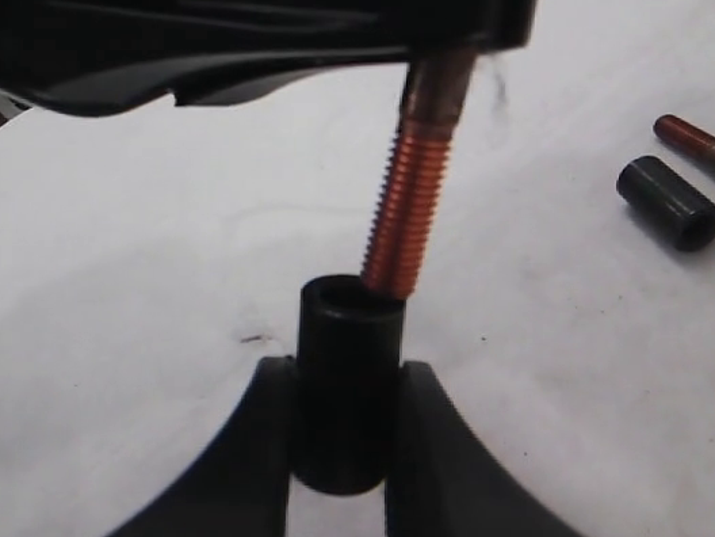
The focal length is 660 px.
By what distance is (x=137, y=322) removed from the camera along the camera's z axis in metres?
0.311

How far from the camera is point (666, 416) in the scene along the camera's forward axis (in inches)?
7.51

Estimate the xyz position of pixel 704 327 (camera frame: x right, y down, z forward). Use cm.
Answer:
(10.4, 1.7, 20.3)

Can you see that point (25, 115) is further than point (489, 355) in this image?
Yes

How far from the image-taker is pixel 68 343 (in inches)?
12.63

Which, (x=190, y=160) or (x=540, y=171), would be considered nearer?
(x=540, y=171)

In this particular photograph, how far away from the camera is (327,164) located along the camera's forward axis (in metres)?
0.337

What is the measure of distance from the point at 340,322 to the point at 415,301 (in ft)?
0.494

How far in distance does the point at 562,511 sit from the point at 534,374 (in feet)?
0.142

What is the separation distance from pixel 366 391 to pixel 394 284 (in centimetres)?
1.8

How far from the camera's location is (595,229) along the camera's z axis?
24.3cm

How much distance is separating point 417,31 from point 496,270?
0.177 metres

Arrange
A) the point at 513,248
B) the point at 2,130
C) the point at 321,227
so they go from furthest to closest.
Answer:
the point at 2,130
the point at 321,227
the point at 513,248

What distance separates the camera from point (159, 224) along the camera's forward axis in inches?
14.24

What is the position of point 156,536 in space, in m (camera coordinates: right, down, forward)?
(-0.020, 0.027, 0.069)

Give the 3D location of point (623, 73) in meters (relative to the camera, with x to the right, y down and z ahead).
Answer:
(0.117, -0.086, 0.294)

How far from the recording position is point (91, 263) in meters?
0.362

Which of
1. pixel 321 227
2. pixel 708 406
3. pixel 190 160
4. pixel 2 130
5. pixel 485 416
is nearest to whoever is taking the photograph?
pixel 708 406

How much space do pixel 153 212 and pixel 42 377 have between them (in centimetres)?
10.7

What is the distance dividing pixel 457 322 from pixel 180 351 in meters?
0.122

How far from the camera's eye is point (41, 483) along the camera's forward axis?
26.7 cm

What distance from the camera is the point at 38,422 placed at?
0.957 ft

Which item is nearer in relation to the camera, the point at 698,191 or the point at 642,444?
the point at 642,444
